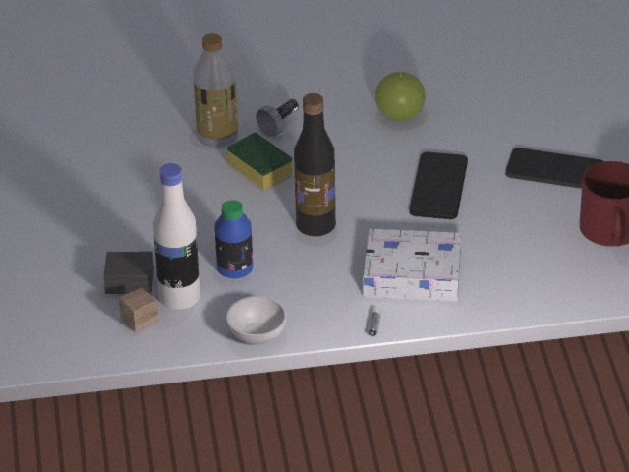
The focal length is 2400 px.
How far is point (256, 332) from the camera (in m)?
3.400
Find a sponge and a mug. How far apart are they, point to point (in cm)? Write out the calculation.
Sponge: at (259, 160), depth ≈ 365.6 cm
Mug: at (605, 204), depth ≈ 348.9 cm
Difference across the image ≈ 51.2 cm
Depth difference = 365.6 - 348.9 = 16.7 cm
Straight-line distance = sqrt(difference across the image^2 + depth difference^2) = sqrt(51.2^2 + 16.7^2) = 53.9 cm
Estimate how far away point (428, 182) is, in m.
3.649
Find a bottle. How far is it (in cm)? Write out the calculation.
Location: (314, 172)
Edge pixels: (294, 165), (334, 164)
Span in pixels = sqrt((334 - 294)^2 + (165 - 164)^2) = 40 px
Physical span ≈ 5.9 cm
Distance = focal length * physical span / span in pixels = 2400 * 5.9 / 40 = 354.0 cm
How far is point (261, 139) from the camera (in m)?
3.698
